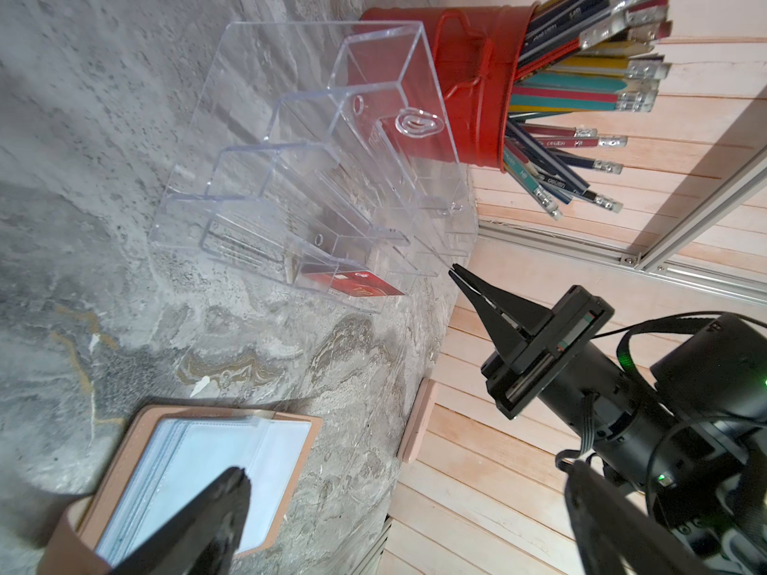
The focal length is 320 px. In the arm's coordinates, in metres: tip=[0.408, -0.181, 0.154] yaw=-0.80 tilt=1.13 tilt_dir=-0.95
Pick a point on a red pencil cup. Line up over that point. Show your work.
Red pencil cup: at (473, 37)
Going straight down, the gripper lands at: (115, 340)
Gap right in the picture: about 0.184 m
Gap up in the picture: about 0.107 m
Picture right, in the arm's axes = (cos(yaw), sin(yaw)) = (cos(-0.80), sin(-0.80)) = (0.697, -0.717)
Picture up, in the arm's axes = (-sin(yaw), cos(yaw)) = (0.717, 0.697)
Move = gap right * picture right + gap up * picture up = 0.184 * (0.697, -0.717) + 0.107 * (0.717, 0.697) = (0.205, -0.057) m
Goal = tip + move = (0.408, -0.181) + (0.205, -0.057) = (0.613, -0.238) m
Distance to move = sqrt(0.205^2 + (-0.057)^2) = 0.213 m
Lined up before the move (within 0.02 m)? 0.213 >= 0.02, so no
